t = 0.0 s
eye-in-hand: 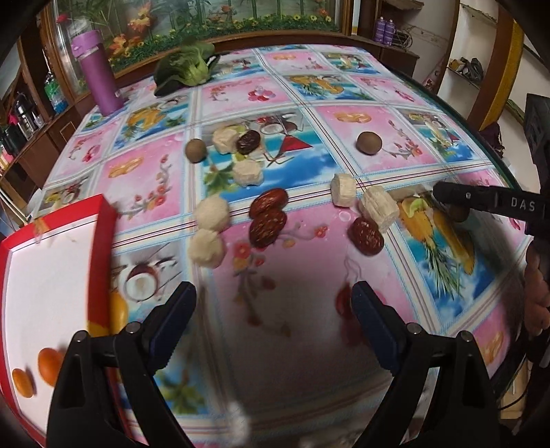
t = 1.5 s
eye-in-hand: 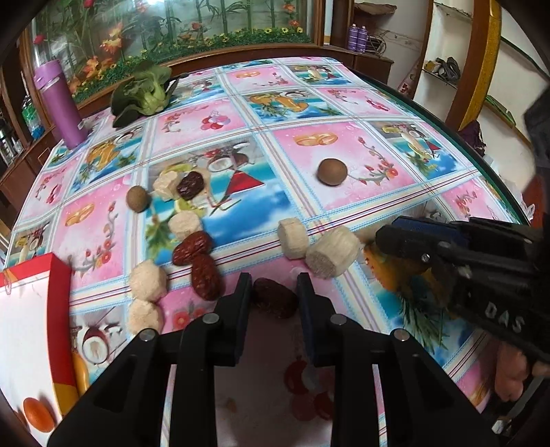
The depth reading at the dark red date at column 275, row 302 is 0.112 m.
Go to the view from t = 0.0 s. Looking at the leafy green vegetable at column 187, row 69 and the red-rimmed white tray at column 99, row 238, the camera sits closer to the red-rimmed white tray.
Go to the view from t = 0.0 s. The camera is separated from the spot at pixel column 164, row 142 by 0.216 m.
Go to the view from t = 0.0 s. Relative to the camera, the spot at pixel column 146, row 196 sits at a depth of 0.174 m.
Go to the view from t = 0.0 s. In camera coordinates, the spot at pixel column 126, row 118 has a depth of 0.273 m.
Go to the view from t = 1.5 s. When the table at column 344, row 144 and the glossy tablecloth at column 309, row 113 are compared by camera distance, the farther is the glossy tablecloth.
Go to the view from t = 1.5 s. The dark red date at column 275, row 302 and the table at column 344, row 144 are 0.189 m apart.
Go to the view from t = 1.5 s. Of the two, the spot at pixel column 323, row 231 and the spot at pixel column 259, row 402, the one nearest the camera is the spot at pixel column 259, row 402.
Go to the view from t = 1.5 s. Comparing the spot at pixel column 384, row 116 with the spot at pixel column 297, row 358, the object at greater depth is the spot at pixel column 384, row 116.
